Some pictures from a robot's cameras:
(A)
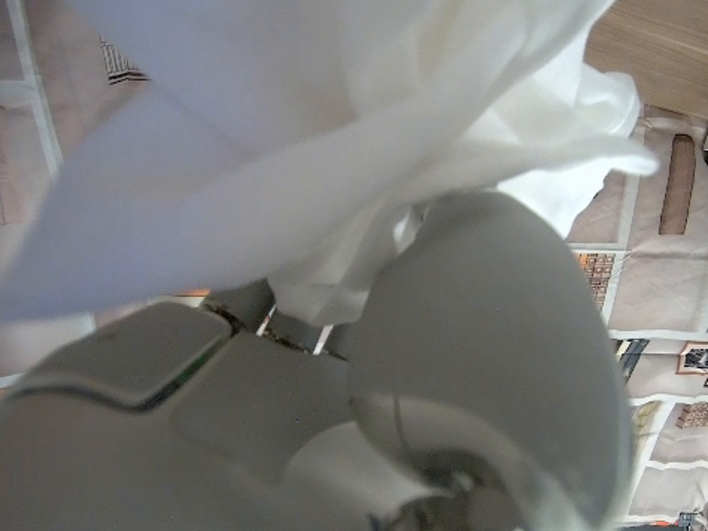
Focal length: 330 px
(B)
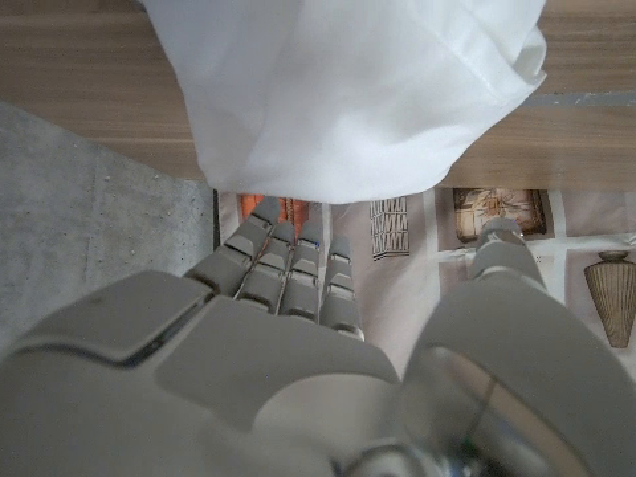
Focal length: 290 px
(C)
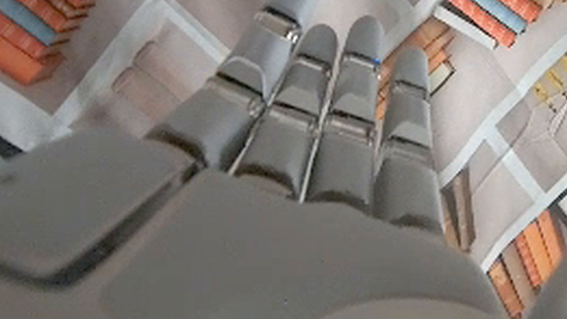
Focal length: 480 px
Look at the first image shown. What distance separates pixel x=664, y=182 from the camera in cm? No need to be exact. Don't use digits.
fifty-five centimetres
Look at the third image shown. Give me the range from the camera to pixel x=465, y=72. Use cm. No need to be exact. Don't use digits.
fifty-one centimetres
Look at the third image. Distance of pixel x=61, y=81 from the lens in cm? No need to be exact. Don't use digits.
fifty-five centimetres
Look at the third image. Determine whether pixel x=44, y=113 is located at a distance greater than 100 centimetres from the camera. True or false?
false
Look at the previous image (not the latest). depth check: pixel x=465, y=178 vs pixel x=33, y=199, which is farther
pixel x=465, y=178
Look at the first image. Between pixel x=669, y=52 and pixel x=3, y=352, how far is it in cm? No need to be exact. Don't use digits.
ninety-five centimetres
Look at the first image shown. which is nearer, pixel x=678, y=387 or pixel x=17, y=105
pixel x=17, y=105
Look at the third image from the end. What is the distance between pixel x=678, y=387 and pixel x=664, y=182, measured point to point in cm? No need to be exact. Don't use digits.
forty centimetres
